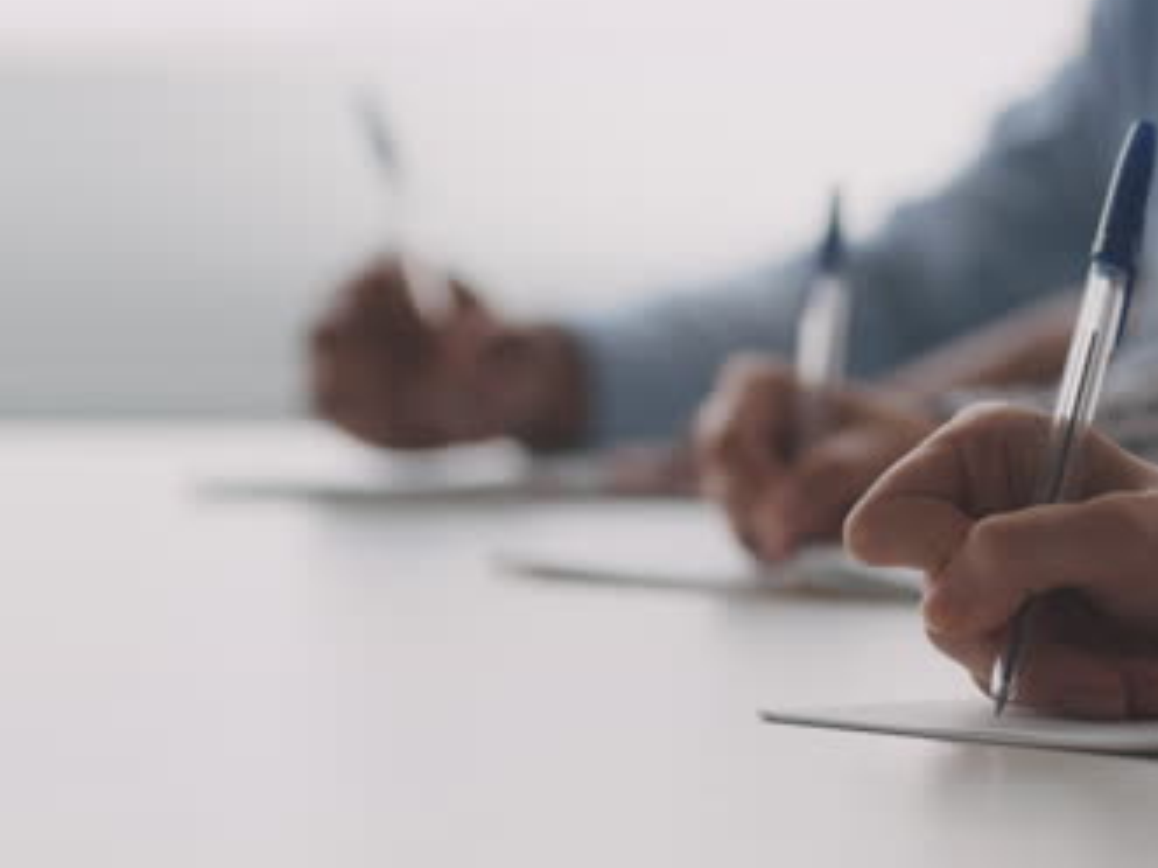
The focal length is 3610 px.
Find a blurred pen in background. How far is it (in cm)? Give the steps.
Pixel: (823, 327)
Endpoints: (809, 442), (837, 187)
Span in pixels = sqrt((837 - 809)^2 + (442 - 187)^2) = 257 px
True span ≈ 8.6 cm
Distance from the camera = focal length * true span / span in pixels = 3610 * 8.6 / 257 = 120.8 cm
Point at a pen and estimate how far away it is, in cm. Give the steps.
Pixel: (1089, 358)
Endpoints: (998, 715), (1145, 120)
Span in pixels = sqrt((1145 - 998)^2 + (715 - 120)^2) = 613 px
True span ≈ 13.4 cm
Distance from the camera = focal length * true span / span in pixels = 3610 * 13.4 / 613 = 78.9 cm
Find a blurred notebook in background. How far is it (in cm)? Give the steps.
Pixel: (439, 474)
Endpoints: (194, 481), (680, 474)
Span in pixels = sqrt((680 - 194)^2 + (481 - 474)^2) = 486 px
True span ≈ 22.8 cm
Distance from the camera = focal length * true span / span in pixels = 3610 * 22.8 / 486 = 169.4 cm
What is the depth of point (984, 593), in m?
0.773
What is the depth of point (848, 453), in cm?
114.6
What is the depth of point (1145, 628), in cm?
79.4
